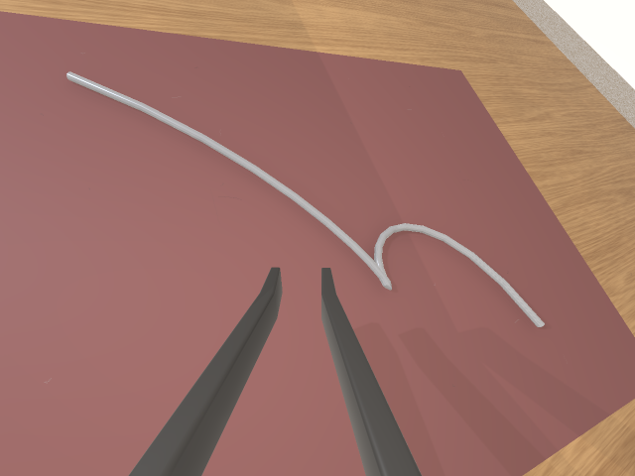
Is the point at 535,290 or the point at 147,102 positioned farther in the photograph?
the point at 535,290

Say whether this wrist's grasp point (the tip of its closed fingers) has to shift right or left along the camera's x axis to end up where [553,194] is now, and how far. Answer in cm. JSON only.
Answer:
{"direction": "right", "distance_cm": 30.7}

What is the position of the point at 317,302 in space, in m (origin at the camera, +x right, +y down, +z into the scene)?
(0.000, 0.047, 0.180)

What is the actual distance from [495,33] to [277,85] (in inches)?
20.12

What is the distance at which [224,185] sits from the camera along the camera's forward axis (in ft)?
0.650

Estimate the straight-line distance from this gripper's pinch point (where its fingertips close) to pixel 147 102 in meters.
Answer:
0.211

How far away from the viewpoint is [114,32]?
23.2 centimetres

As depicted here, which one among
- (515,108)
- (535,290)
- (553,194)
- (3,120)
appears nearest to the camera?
(3,120)

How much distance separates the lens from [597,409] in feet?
0.675

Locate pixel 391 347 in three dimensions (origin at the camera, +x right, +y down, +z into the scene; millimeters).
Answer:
(54, 80, 181)

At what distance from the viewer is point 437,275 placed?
218mm

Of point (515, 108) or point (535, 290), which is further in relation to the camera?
point (515, 108)

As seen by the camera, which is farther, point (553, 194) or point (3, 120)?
point (553, 194)

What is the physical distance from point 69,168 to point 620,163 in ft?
2.311

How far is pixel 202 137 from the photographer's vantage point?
0.204 metres

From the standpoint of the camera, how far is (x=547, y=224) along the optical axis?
0.287 metres

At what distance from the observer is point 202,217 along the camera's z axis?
0.601 ft

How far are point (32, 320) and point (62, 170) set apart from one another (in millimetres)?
101

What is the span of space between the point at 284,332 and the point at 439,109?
334 mm

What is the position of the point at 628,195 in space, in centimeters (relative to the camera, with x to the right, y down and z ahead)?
(45.7, -6.2, 36.4)

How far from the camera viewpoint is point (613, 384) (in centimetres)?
22.0

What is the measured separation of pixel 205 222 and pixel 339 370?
143mm

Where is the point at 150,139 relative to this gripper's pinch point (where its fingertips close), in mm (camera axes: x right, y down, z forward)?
(-125, -101, 71)

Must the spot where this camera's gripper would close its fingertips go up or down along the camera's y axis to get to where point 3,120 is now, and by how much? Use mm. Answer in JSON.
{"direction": "up", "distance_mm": 104}

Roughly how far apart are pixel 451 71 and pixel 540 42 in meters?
0.360

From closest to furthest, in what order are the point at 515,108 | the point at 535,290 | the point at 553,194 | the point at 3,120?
the point at 3,120, the point at 535,290, the point at 553,194, the point at 515,108

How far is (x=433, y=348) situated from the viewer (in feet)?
0.621
